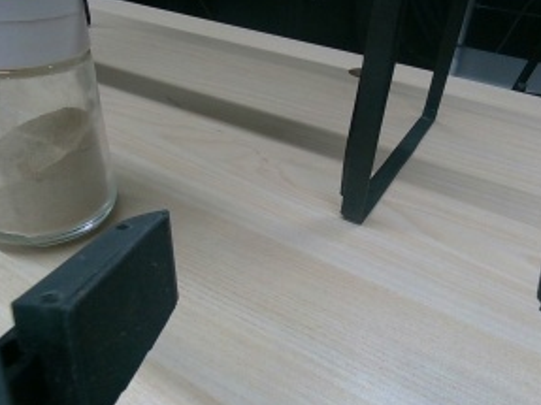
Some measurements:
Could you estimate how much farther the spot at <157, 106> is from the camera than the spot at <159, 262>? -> approx. 37.3 cm
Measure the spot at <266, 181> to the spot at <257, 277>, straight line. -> approx. 11.3 cm
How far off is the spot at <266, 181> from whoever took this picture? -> approx. 33.9 cm
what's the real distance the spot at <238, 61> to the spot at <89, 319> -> approx. 61.8 cm
